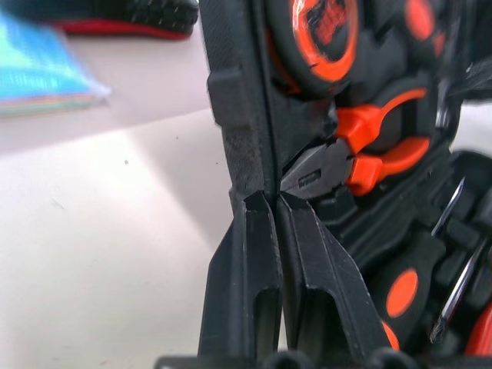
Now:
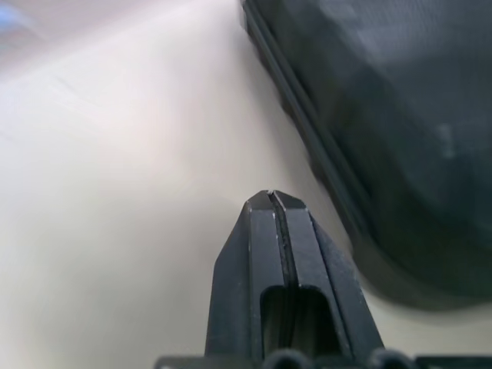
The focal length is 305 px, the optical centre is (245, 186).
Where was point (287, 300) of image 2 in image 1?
on the gripper
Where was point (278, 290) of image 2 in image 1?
on the gripper
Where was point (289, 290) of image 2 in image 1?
on the gripper
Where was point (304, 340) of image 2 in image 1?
on the gripper
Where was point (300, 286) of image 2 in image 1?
on the gripper
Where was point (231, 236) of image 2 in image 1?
on the gripper
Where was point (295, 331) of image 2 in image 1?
on the gripper
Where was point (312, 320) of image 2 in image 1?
on the gripper
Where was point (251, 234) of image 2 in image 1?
on the gripper
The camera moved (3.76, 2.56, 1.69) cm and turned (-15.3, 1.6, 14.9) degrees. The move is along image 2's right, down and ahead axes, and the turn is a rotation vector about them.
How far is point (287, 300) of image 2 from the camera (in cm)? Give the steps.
Same point in image 1: it moves with the camera, so can't triangulate
Depth by eye ≈ 6.0 cm
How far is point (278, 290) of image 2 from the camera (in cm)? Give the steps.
Same point in image 1: it moves with the camera, so can't triangulate
Depth by eye ≈ 5.8 cm
